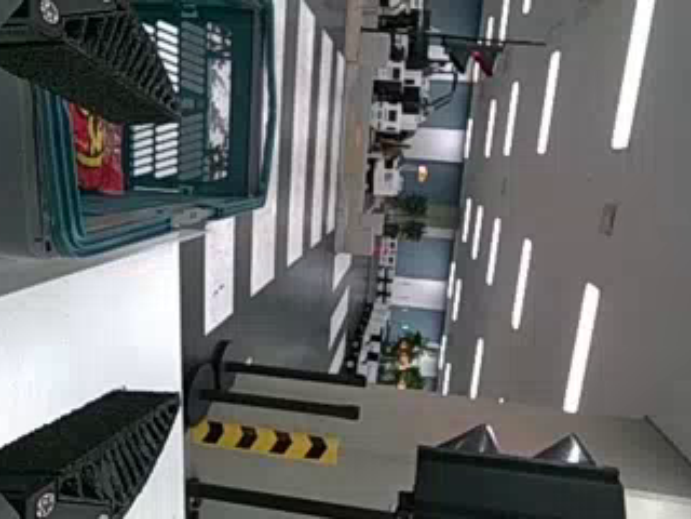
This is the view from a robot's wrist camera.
<question>I'd like the distance from the camera to the spot at pixel [560, 264]. I need it in cm.</question>
<answer>491</answer>
<question>Give me the range from the camera to the spot at pixel [491, 381]. I need it in cm.</question>
<answer>748</answer>
<question>In this picture, how far from the camera is the spot at pixel [610, 427] (cm)?</question>
<answer>281</answer>
<question>distance the spot at pixel [180, 440] and the spot at pixel [378, 293]
I need it in cm.</question>
<answer>1240</answer>
